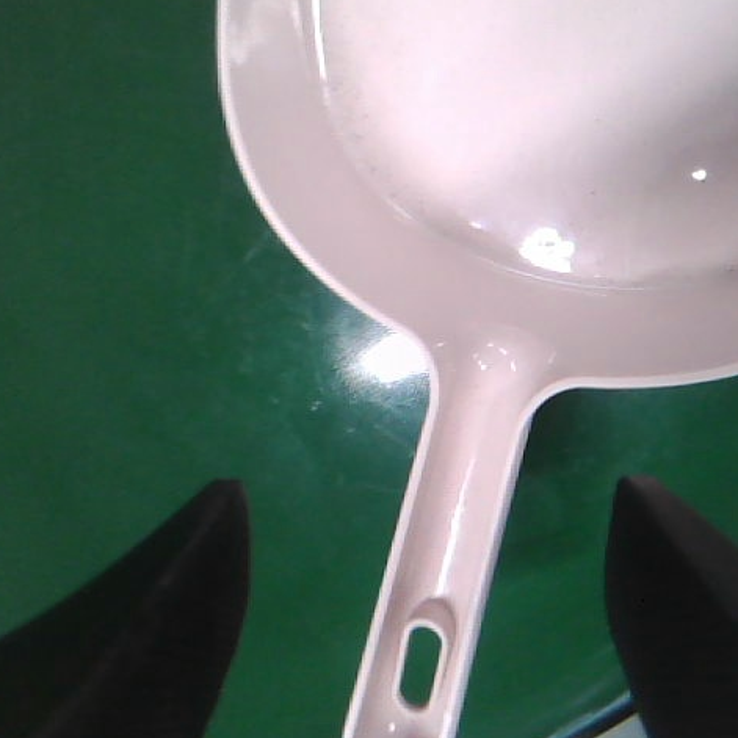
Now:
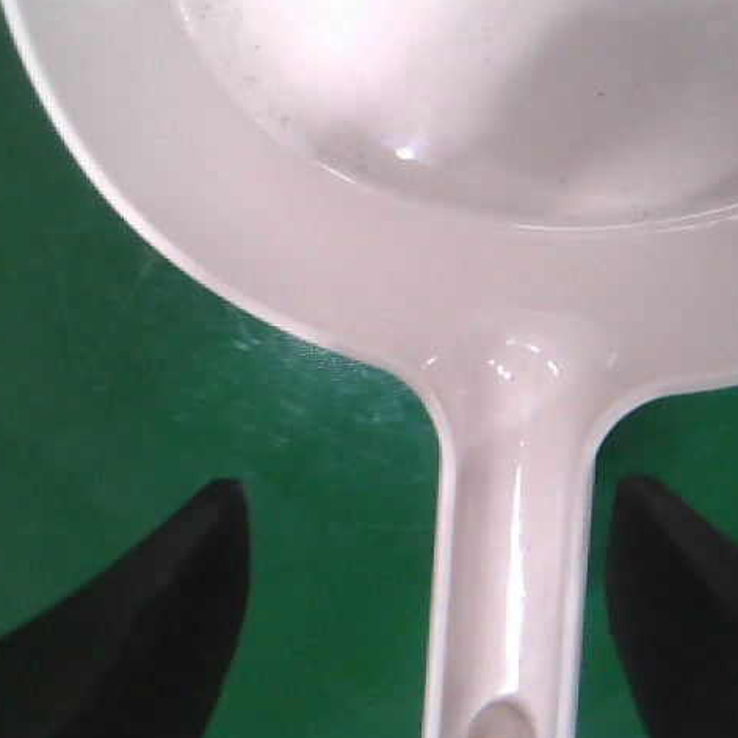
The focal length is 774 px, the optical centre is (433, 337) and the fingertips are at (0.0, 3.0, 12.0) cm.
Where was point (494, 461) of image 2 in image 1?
[462, 424]
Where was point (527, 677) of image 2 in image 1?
[457, 583]
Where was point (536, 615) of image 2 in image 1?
[470, 539]
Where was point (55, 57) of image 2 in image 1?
[244, 104]
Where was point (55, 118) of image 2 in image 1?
[235, 144]
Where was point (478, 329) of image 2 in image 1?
[471, 331]
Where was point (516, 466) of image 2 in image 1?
[476, 430]
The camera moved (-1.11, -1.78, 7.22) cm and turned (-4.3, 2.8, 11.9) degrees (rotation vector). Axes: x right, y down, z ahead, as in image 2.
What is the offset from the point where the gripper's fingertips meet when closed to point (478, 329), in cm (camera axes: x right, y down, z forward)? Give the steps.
In image 1: (471, 331)
Lens distortion: small
Without the rotation = (471, 331) rotated by (4.3, -2.8, -11.9) degrees = (425, 269)
Shift in y = 269 − 329 = -60 px
Pixels from centre = 269 − 337 = -68 px
Depth = (focal length × move down − pixels from centre × move ahead) / shift = (774 × (-1.78) − (-68) × 7.22) / (-60) = (-1377.72 − (-490.96)) / (-60) = -886.76 / (-60) = 14.8 cm
Right of the camera = (x − centre x) × depth / focal length = (478 − 433) × 14.8 / 774 = 0.9 cm
Down from the camera = (y − centre y) × depth / focal length = (329 − 337) × 14.8 / 774 = -0.2 cm
From the fingertips = (right, down, depth) − fingertips = (0.9, -0.2, 14.8) − (0.0, 3.0, 12.0) = (0.9, -3.2, 2.8) cm
Would the fingertips close on that exact spot? no
